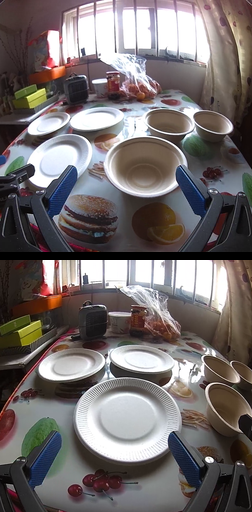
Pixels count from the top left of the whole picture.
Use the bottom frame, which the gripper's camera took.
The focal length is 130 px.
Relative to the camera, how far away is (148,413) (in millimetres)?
217

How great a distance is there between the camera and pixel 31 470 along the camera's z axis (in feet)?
0.16

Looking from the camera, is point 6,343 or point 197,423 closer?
point 197,423

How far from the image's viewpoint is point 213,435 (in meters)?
0.19

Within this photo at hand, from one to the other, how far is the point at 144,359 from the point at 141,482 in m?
0.31

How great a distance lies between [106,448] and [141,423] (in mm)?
68

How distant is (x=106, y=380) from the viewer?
0.28 metres

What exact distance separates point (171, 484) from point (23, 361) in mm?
534

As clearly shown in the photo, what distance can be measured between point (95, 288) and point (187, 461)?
858 millimetres

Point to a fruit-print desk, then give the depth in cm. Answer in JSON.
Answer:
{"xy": [72, 482], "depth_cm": 12.1}

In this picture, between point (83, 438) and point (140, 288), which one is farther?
point (140, 288)

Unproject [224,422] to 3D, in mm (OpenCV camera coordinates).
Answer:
(152, 51, 153)

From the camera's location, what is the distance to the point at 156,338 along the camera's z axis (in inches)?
21.04

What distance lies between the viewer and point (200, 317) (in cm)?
68.2

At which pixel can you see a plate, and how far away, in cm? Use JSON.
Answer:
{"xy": [128, 420], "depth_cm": 20.5}

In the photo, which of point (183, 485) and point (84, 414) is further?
point (84, 414)

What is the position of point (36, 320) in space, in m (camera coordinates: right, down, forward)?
(-0.461, -0.361, 0.511)

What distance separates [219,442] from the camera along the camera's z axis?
0.17 metres

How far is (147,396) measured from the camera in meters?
0.25
